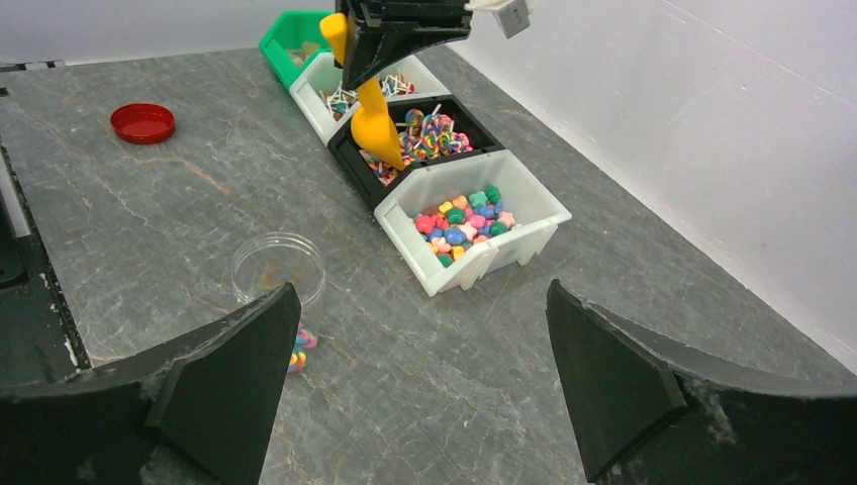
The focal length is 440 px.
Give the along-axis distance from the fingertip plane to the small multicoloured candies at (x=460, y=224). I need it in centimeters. Approximately 26.0 centimeters.
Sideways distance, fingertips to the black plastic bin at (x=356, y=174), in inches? Left 3.1 inches.
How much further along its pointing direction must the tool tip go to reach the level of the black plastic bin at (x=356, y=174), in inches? Approximately 11.9 inches.
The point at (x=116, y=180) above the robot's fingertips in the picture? Yes.
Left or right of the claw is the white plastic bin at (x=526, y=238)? Right.
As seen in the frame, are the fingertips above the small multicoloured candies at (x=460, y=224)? No.
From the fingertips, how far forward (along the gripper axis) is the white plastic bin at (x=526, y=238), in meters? Approximately 0.217 meters.
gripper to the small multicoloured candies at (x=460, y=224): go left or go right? Right.
